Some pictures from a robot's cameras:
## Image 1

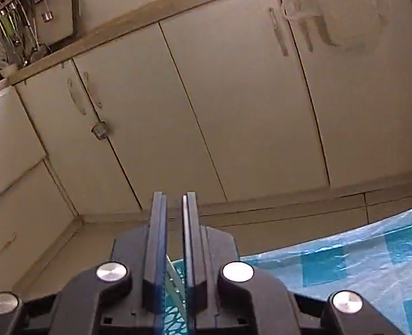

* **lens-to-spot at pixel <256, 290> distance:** 77 millimetres
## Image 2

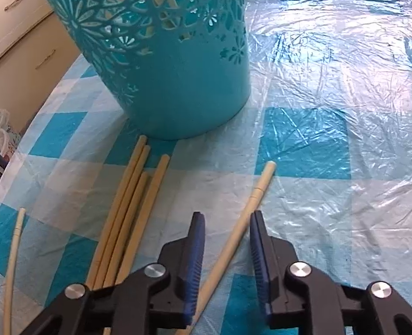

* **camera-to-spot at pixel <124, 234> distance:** 144 millimetres
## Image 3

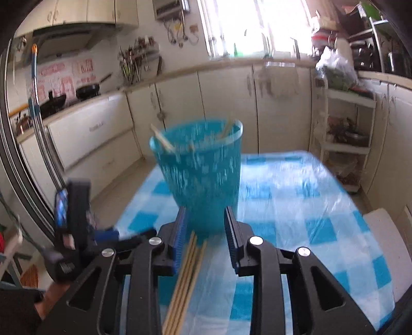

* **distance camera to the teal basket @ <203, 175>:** 180 millimetres
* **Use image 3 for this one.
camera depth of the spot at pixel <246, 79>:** 840 millimetres
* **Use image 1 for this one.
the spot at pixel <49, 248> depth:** 1389 millimetres
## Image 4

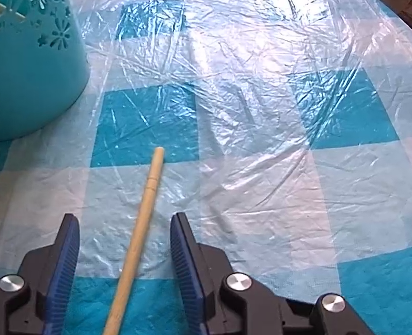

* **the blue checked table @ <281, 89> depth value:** 175 millimetres
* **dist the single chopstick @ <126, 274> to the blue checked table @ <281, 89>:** 127 millimetres
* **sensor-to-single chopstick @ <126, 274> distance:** 119 millimetres
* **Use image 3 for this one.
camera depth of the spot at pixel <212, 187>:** 193 millimetres
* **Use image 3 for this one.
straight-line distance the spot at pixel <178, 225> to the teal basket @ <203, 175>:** 92 millimetres
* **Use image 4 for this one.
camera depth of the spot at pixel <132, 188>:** 145 millimetres
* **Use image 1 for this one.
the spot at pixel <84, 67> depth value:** 1123 millimetres
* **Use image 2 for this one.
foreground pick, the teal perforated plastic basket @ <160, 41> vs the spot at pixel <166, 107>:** The teal perforated plastic basket @ <160, 41>
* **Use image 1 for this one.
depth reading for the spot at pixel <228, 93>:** 1035 millimetres
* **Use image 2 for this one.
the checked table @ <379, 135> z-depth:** 137 millimetres
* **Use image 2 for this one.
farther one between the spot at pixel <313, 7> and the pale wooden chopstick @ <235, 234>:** The spot at pixel <313, 7>
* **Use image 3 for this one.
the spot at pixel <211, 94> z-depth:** 974 millimetres
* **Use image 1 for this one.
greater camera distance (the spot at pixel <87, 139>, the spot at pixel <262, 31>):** The spot at pixel <87, 139>
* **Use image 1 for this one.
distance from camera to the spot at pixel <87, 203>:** 1490 millimetres
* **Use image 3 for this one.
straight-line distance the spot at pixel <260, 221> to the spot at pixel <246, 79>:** 896 millimetres
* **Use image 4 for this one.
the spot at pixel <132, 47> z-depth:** 206 millimetres
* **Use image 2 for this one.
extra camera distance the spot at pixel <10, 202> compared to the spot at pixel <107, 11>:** 95 millimetres
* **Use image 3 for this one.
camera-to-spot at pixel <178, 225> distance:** 94 millimetres
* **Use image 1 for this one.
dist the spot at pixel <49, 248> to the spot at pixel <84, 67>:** 798 millimetres
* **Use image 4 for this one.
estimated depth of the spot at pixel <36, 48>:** 135 millimetres
